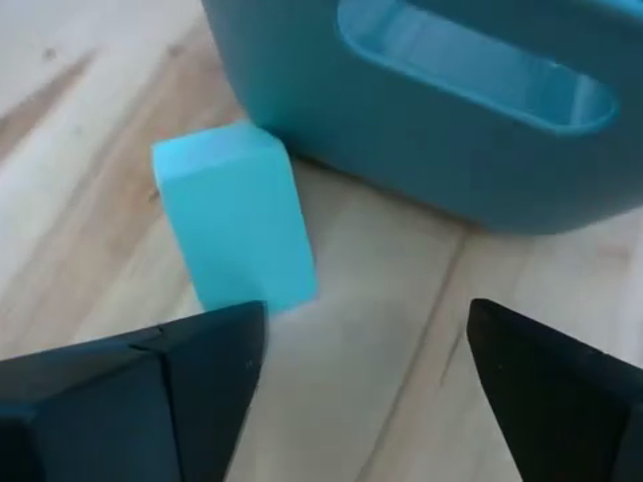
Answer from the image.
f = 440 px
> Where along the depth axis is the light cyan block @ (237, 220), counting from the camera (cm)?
approximately 10.4 centimetres
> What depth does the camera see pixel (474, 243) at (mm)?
approximately 124 millimetres
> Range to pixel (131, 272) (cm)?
approximately 11.0 centimetres
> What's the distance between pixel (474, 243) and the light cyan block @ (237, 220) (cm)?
approximately 6.7 centimetres
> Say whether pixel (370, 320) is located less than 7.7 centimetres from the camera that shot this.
no
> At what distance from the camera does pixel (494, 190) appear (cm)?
approximately 10.3 centimetres
